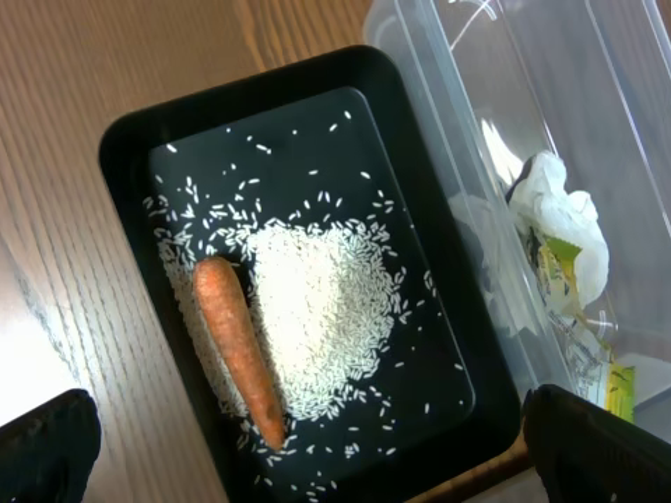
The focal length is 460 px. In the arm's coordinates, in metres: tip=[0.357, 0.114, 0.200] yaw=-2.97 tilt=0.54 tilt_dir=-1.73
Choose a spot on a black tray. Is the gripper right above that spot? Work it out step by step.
Black tray: at (299, 97)
Where the gripper would land: (247, 322)
Error right in the image ~ 0.033 m
Error up in the image ~ 0.149 m
Image right, in the arm's axes = (cos(yaw), sin(yaw)) = (cos(-2.97), sin(-2.97)) = (-0.985, -0.171)
Image up, in the arm's axes = (-sin(yaw), cos(yaw)) = (0.171, -0.985)
Move = error right * image right + error up * image up = 0.033 * (-0.985, -0.171) + 0.149 * (0.171, -0.985) = (-0.007, -0.152) m
New position = tip + move = (0.357, 0.114) + (-0.007, -0.152) = (0.350, -0.038) m
Length of the move = sqrt((-0.007)**2 + (-0.152)**2) = 0.152 m
Lined up (within 0.02 m)? 0.152 >= 0.02, so no
